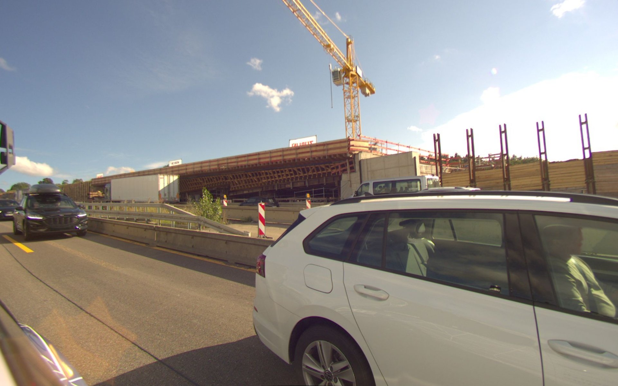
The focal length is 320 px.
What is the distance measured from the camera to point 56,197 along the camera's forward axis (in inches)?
530

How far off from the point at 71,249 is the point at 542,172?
23.3 meters

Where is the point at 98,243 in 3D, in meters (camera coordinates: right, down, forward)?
(-6.98, 1.70, 10.91)

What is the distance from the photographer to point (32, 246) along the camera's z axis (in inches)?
403

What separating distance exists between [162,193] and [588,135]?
36.6m

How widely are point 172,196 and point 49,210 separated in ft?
84.4

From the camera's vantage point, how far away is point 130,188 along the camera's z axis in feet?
135

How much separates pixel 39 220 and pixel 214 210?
22.4 feet

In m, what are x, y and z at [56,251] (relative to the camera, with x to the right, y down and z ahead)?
(-7.11, 1.67, 9.24)

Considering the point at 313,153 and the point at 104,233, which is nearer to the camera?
the point at 104,233

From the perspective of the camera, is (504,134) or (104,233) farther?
(504,134)

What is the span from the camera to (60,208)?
12.7 metres

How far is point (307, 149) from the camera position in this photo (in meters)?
30.3

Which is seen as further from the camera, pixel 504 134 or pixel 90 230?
pixel 504 134

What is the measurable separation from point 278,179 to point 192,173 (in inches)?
533

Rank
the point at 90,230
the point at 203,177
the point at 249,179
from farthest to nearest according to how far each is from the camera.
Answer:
the point at 203,177, the point at 249,179, the point at 90,230

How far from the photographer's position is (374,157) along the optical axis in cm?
2912

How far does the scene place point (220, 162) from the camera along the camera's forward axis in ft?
127

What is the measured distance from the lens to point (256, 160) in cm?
3474

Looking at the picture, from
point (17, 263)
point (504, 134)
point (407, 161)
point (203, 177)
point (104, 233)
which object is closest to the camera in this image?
point (17, 263)

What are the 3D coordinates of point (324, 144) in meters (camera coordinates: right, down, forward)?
(1.88, -4.14, 29.00)

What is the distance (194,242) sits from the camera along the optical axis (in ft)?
26.9

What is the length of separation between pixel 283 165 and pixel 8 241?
77.3ft
